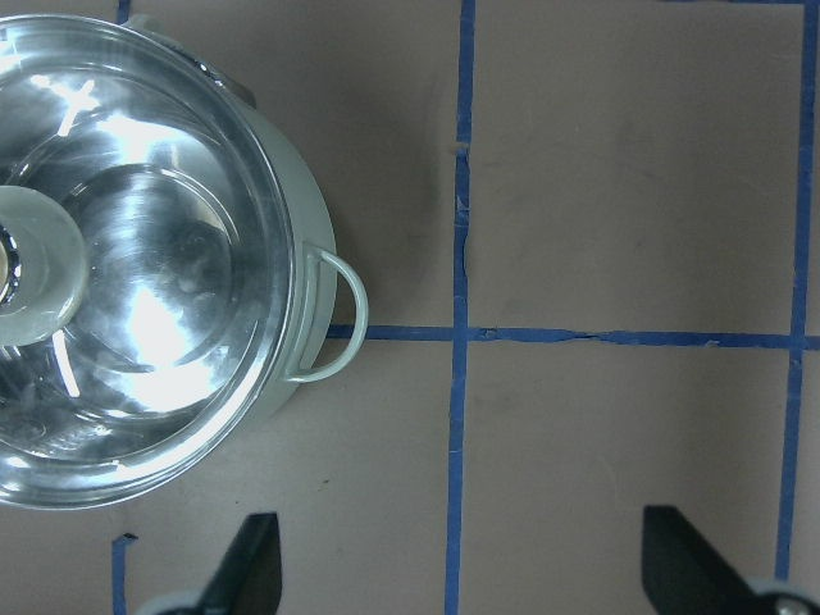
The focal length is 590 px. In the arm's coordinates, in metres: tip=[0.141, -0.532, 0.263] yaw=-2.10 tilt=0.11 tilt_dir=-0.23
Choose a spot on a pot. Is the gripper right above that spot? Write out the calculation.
Pot: at (172, 265)
Spot straight below the gripper: (443, 393)
Offset right in the image ≈ -0.167 m
Offset up in the image ≈ 0.089 m
Image right, in the arm's axes = (cos(yaw), sin(yaw)) = (cos(-2.10), sin(-2.10)) = (-0.505, -0.863)
Image up, in the arm's axes = (-sin(yaw), cos(yaw)) = (0.863, -0.505)
Move = offset right * image right + offset up * image up = -0.167 * (-0.505, -0.863) + 0.089 * (0.863, -0.505) = (0.161, 0.099) m
Target = tip + move = (0.141, -0.532) + (0.161, 0.099) = (0.302, -0.433) m
Distance to move = sqrt(0.161^2 + 0.099^2) = 0.189 m
Lined up (within 0.02 m)? 0.189 >= 0.02, so no
